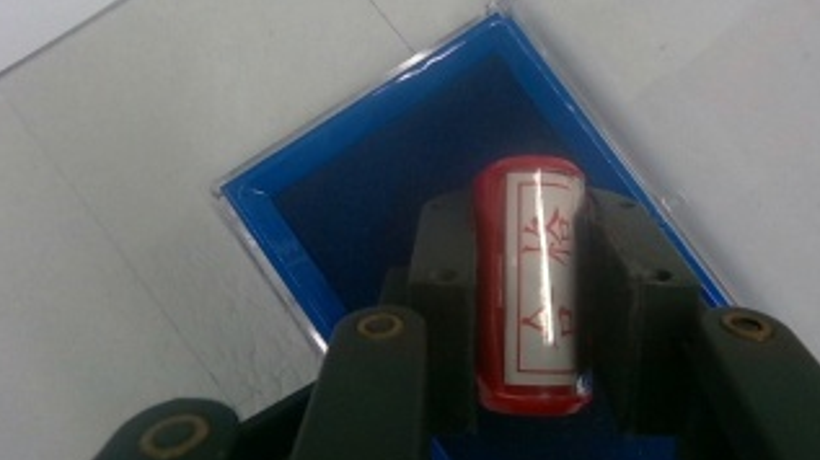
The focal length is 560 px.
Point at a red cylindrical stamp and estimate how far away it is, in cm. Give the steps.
Pixel: (528, 187)
Endpoints: (528, 156), (535, 414)
Size in the image = sqrt((535 - 528)^2 + (414 - 156)^2) = 258 px
Actual size: about 4.1 cm
Depth = focal length * actual size / size in the image = 560 * 4.1 / 258 = 8.9 cm
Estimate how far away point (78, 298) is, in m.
0.137
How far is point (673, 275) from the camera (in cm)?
7.5
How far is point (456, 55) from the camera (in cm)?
14.0
